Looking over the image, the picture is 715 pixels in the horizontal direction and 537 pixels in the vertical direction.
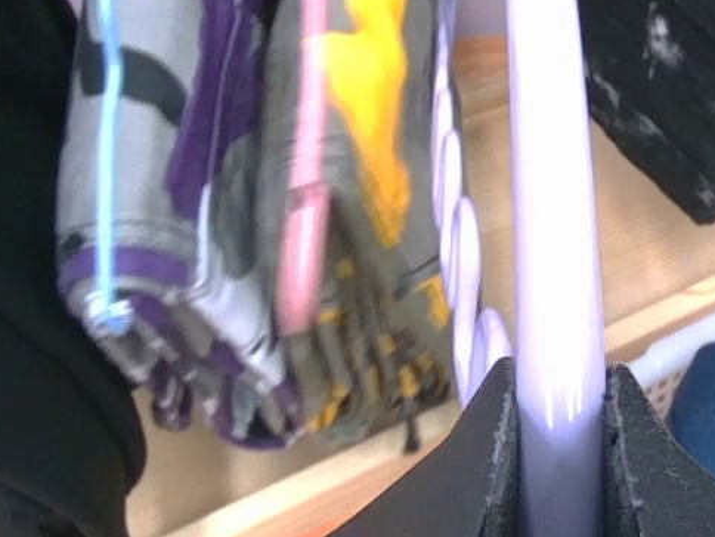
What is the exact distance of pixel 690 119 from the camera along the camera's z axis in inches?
19.02

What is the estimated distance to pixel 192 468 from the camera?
0.580 metres

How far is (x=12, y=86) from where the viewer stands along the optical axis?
1.349 feet

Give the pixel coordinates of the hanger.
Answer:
[545, 167]

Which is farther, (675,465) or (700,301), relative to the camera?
(700,301)

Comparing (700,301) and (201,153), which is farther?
(700,301)

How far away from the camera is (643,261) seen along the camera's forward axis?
0.655m

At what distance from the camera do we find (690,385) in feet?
1.566

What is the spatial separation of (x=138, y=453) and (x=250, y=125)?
0.194 meters

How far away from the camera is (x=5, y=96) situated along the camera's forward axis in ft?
1.327

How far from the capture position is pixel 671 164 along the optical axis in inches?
20.11

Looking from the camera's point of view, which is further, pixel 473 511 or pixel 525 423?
pixel 525 423

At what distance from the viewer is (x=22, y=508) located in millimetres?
386

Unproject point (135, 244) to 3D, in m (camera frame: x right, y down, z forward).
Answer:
(-0.065, -0.007, 0.312)

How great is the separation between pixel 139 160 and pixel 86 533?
165mm

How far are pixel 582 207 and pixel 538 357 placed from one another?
0.073 ft

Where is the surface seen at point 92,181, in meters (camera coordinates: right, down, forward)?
(-0.077, -0.026, 0.313)
